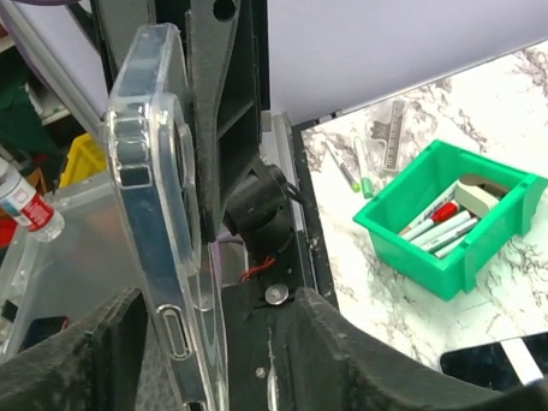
Q1. Tell me the distance from the camera to the spot at 525,119. Answer in m. Round it. Number only.
A1. 0.64

Q2. What distance separates the spot at 488,236 from the camera (m)? Round it. Number only.
A2. 0.48

Q3. The spot at 535,215 — depth (m)? Round it. Number only.
A3. 0.54

Q4. Work out whether the spot at 7,153 or the spot at 313,236 is the more distant one.
A4. spot at 7,153

